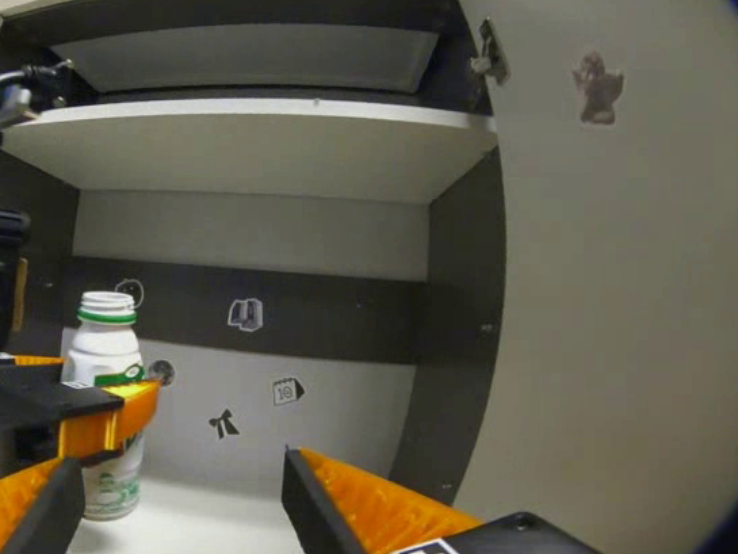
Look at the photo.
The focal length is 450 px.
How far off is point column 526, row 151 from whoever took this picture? ~27.1 cm
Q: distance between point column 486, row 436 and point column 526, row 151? ~21.3 cm
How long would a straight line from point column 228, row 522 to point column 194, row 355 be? ~24.8 cm
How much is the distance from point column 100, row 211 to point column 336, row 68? ~40.1 cm
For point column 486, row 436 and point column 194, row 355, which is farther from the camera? point column 194, row 355
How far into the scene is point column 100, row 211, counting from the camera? ~51.3 cm
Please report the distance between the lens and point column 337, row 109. ~31.9 cm
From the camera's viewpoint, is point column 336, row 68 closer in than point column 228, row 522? no
